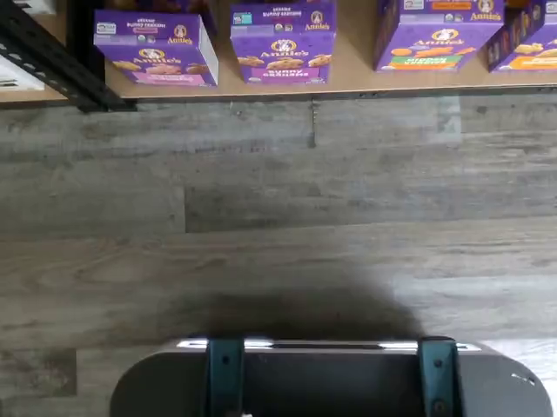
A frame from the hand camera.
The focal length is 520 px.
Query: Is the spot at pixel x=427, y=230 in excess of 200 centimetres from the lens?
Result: No
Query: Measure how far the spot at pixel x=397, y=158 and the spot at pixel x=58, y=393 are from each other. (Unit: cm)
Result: 72.8 centimetres
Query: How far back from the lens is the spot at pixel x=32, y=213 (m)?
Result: 0.951 metres
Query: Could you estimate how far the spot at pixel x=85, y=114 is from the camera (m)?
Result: 0.964 metres
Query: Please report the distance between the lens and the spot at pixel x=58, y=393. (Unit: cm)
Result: 92.7 centimetres
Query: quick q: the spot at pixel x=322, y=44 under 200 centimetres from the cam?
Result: Yes
